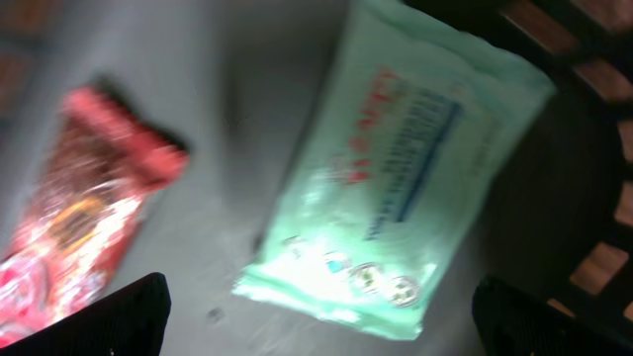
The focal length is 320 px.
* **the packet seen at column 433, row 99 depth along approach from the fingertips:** 2.0 in
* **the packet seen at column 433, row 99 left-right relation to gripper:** right
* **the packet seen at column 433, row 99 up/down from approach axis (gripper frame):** 1.8 in up
